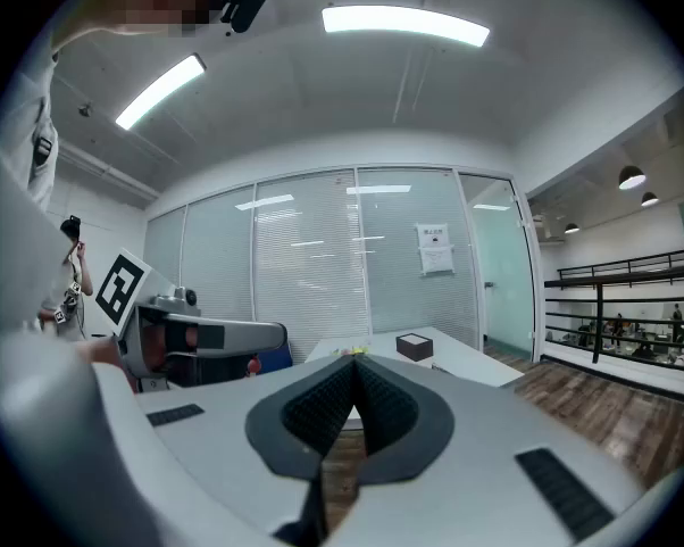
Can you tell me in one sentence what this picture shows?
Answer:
A wide-angle view over a gripper's dark jaws shows an indoor space with a white table, glass partitions with blinds, a wooden-look floor, and a black railing on the right, with people partly visible on the left.
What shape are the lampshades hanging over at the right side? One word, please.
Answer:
Dome
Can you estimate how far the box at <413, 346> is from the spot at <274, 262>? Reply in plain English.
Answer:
A straight line from the spot at <274, 262> to the box at <413, 346> would be 1.37m long.
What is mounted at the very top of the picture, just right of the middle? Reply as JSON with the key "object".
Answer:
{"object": "ceiling light"}
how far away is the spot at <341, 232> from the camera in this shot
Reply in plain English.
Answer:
The range from the camera to the spot at <341, 232> is 1.56m.
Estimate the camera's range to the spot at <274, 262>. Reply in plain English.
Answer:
The depth of the spot at <274, 262> is 1.59m.
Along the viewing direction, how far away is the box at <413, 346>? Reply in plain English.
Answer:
In this image, the depth of the box at <413, 346> is roughly 0.83m.
